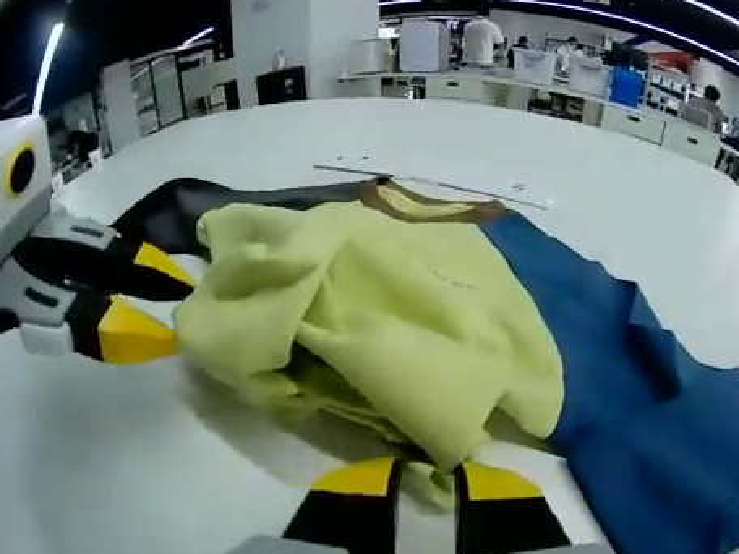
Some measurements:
For this image, determine the depth of the garment at (x=418, y=310).
Answer:
0.147 metres
Please report the distance between the lens and the spot at pixel (x=363, y=373).
Answer:
0.110 metres
Tell me how far it is between the garment at (x=418, y=310) and the spot at pixel (x=443, y=433).
Answer:
0.057 metres
